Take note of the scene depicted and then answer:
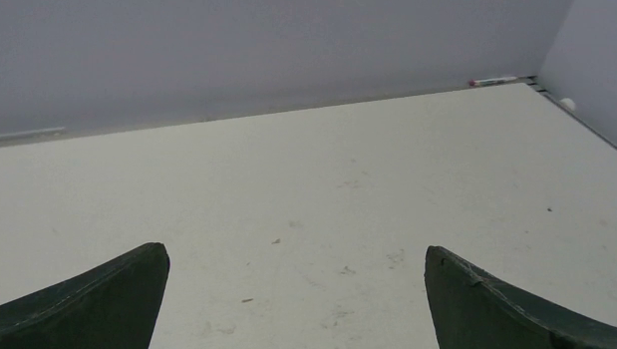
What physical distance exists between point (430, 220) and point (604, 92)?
0.547 m

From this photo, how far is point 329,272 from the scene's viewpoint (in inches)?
20.20

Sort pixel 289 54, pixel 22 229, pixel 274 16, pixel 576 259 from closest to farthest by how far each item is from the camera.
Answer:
pixel 22 229, pixel 576 259, pixel 274 16, pixel 289 54

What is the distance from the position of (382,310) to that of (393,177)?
0.779ft

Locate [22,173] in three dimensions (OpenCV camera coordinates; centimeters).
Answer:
(-39.8, -0.2, 59.8)

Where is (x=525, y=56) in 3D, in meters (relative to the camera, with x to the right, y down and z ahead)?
(0.482, -0.260, 0.967)

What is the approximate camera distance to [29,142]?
66.7cm

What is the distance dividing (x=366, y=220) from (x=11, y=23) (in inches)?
21.25

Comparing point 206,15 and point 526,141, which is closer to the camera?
point 206,15

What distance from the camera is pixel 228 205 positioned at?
584mm

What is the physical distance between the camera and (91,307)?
0.097m

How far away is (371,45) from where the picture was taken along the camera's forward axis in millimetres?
806

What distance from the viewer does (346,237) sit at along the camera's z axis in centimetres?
55.9

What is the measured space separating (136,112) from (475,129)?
594 millimetres

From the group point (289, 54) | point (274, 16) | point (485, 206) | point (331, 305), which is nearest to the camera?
point (331, 305)

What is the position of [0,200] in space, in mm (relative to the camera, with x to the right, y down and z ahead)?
(-399, 34, 553)

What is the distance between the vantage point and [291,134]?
0.724 metres

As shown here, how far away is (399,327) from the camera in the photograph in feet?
1.521

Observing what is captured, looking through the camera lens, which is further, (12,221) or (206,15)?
(206,15)

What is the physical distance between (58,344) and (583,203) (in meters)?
0.740

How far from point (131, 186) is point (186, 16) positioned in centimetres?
26.6

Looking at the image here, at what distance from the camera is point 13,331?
0.072m

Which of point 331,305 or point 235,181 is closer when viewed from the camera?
point 331,305
